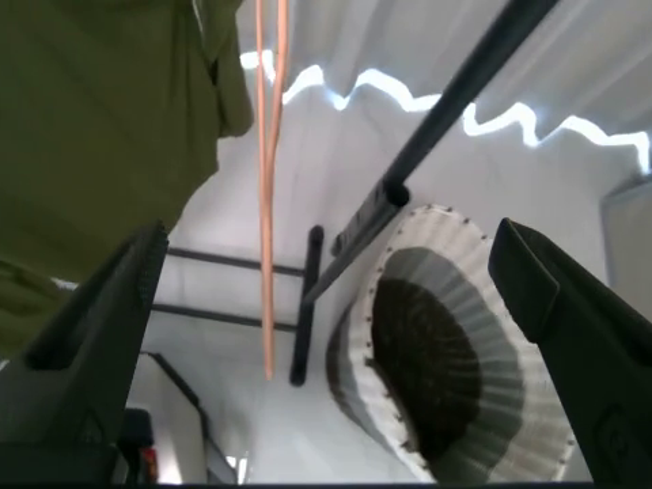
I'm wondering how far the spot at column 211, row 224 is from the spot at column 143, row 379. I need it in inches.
18.5

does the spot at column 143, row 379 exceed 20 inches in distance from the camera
yep

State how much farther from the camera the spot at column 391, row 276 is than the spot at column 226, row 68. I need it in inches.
17.6

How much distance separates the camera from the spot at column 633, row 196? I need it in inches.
50.9

